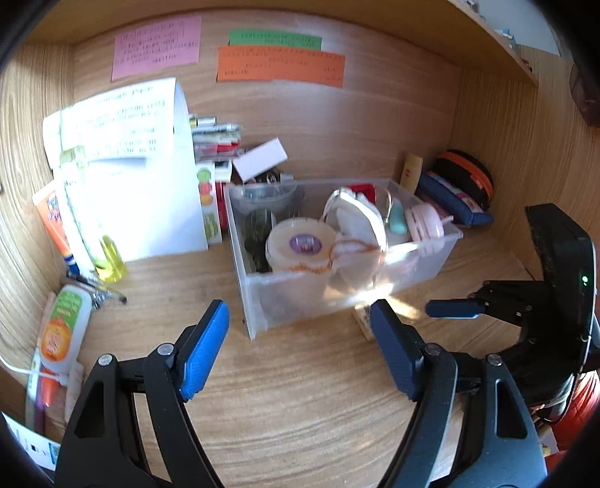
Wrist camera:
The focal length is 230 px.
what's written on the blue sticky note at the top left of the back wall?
the note at the top left of the back wall is actually pink, not blue, and its writing is too blurry to read.
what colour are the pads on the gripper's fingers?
the pads on the gripper's fingers are blue.
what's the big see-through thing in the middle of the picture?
a clear plastic bin
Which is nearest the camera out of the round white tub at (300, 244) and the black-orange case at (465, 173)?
For the round white tub at (300, 244) versus the black-orange case at (465, 173), closer to the camera is the round white tub.
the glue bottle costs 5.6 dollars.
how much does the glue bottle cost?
5.6 dollars
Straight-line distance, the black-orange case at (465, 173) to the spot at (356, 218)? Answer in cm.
The black-orange case at (465, 173) and the spot at (356, 218) sit about 35.7 cm from each other.
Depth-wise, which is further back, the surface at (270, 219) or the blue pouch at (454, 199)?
Comparing how far the surface at (270, 219) and the blue pouch at (454, 199) are from the camera, the farther is the blue pouch at (454, 199).
